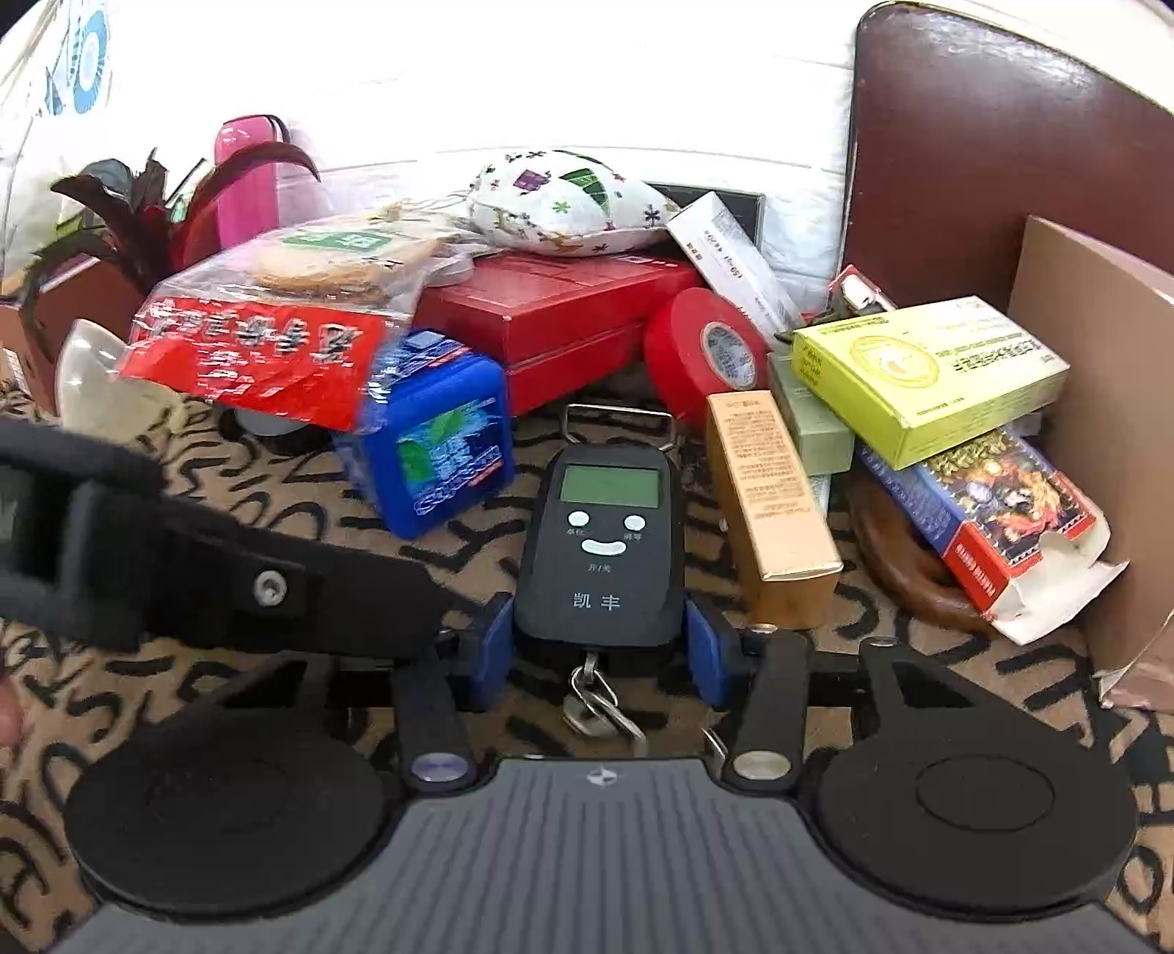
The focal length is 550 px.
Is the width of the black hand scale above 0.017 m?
yes
